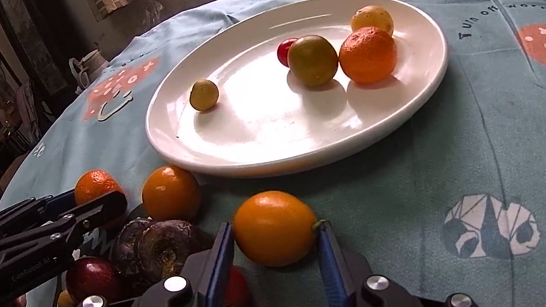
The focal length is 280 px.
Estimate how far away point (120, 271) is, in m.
0.146
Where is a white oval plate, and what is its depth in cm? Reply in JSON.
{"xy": [269, 124], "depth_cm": 20.8}
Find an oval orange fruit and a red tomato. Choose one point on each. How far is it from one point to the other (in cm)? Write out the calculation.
Oval orange fruit: pixel (272, 226), depth ≈ 11.4 cm
Red tomato: pixel (282, 51), depth ≈ 23.6 cm
Difference across the image ≈ 12.1 cm
Depth difference = 23.6 - 11.4 = 12.2 cm
Total distance = √(difference across the image² + depth difference²) = √(12.1² + 12.2²) = 17.2 cm
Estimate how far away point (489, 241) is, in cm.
9.8
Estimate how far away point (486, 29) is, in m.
0.184
